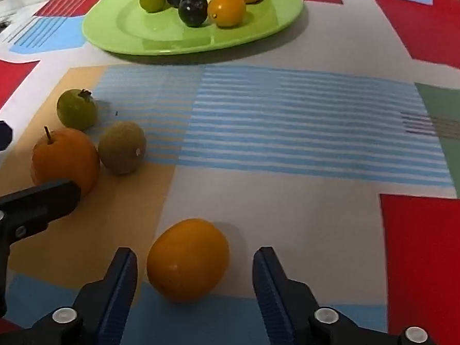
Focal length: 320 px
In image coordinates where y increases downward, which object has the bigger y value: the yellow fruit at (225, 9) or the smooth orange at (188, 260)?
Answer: the smooth orange
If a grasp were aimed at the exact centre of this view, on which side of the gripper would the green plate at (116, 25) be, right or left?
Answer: left
